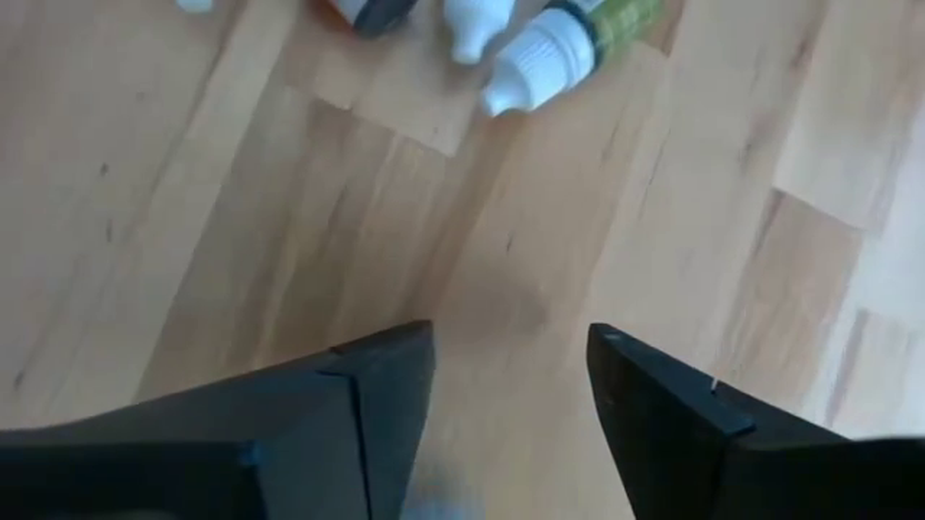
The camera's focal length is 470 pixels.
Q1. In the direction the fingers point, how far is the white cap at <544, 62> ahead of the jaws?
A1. 11 millimeters.

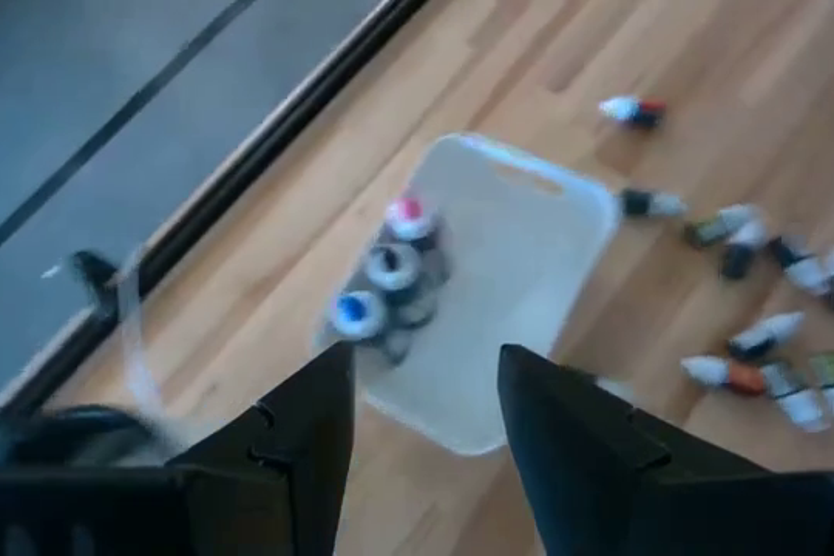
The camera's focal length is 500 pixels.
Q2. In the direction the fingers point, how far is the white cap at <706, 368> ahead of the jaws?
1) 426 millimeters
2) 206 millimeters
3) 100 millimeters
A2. 2)

